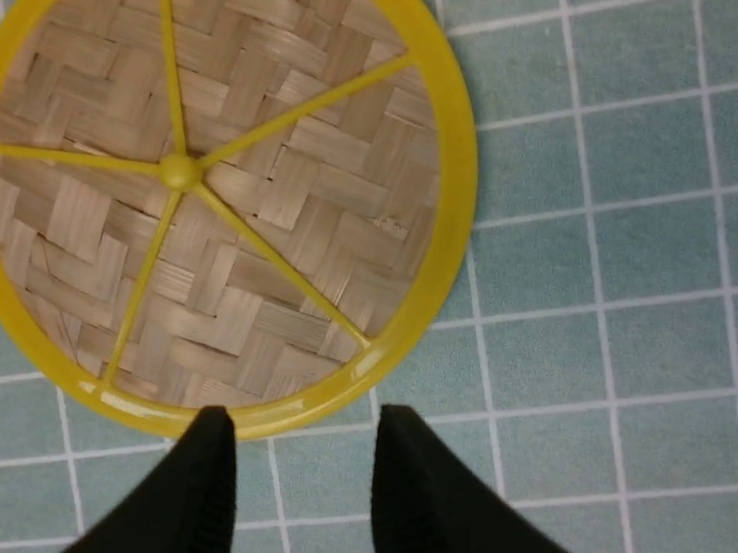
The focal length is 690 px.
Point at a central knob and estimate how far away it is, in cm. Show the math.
Position in the image: (181, 175)
Opposite edges: (160, 171), (201, 174)
Size in pixels = sqrt((201 - 160)**2 + (174 - 171)**2) = 41 px
True size ~ 1.6 cm
Distance = focal length * true size / size in pixels = 690 * 1.6 / 41 = 26.9 cm
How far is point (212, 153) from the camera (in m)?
0.28
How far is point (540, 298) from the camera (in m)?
0.27
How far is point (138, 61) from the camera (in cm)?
27.9
